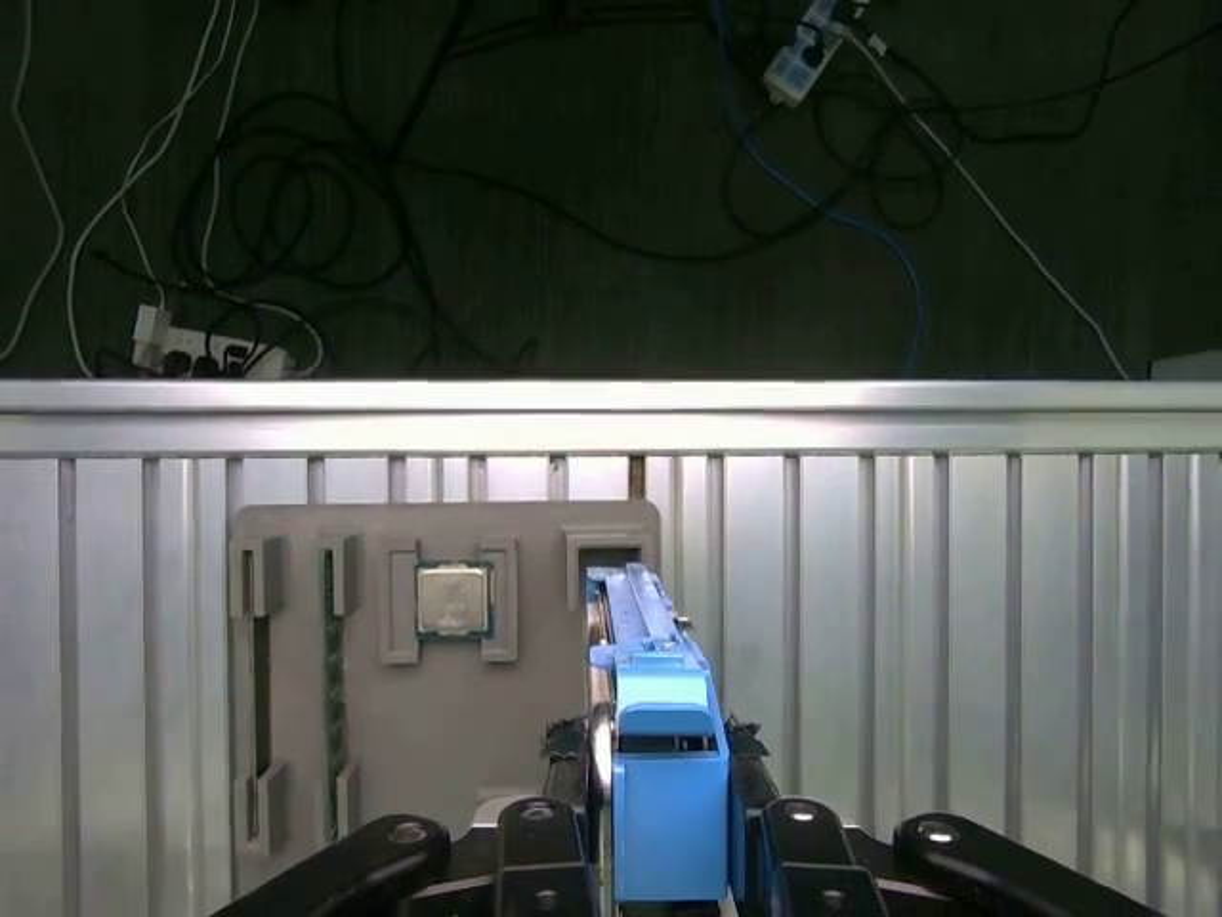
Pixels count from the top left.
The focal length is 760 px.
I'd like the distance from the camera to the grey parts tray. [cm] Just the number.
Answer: 35.5
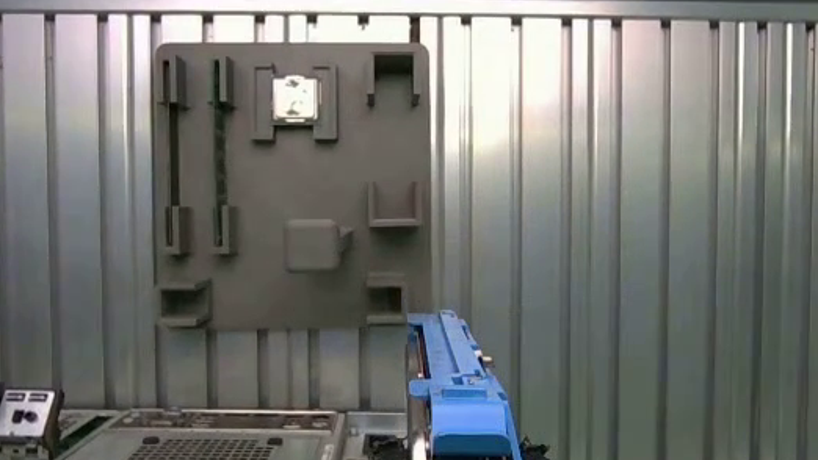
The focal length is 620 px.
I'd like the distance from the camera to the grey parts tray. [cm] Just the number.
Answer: 46.6
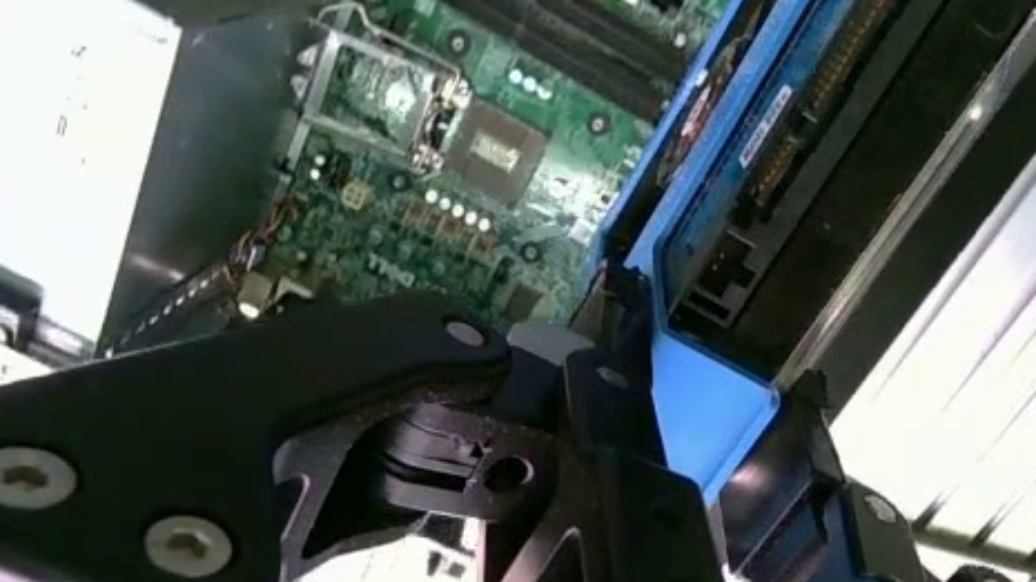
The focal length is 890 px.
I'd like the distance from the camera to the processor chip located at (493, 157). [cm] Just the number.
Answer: 43.6
